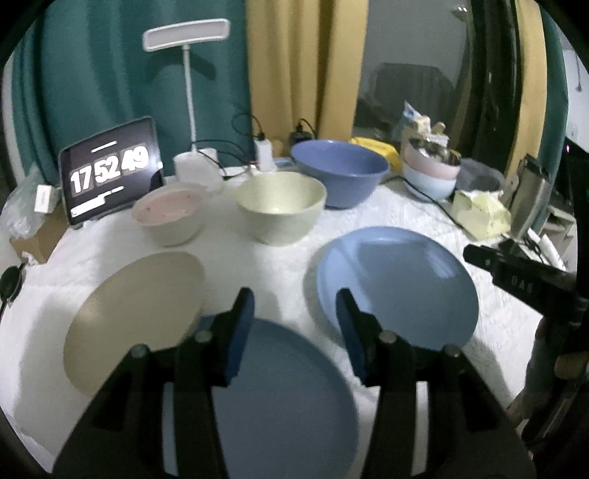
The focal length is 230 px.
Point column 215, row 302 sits 9 inches from the camera.
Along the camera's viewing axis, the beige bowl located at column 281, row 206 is 14 inches out.
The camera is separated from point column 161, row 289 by 9 inches.
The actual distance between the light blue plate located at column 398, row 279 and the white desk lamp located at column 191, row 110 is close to 18 inches.
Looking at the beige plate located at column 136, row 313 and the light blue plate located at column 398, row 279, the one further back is the light blue plate.
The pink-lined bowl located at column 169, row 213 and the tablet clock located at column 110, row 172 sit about 8 inches from each other.
